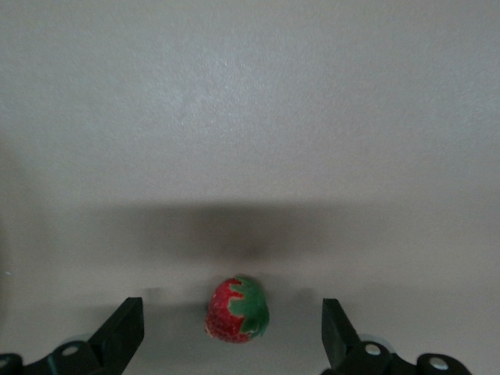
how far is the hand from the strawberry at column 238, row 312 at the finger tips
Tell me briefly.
0.9 in in a straight line.
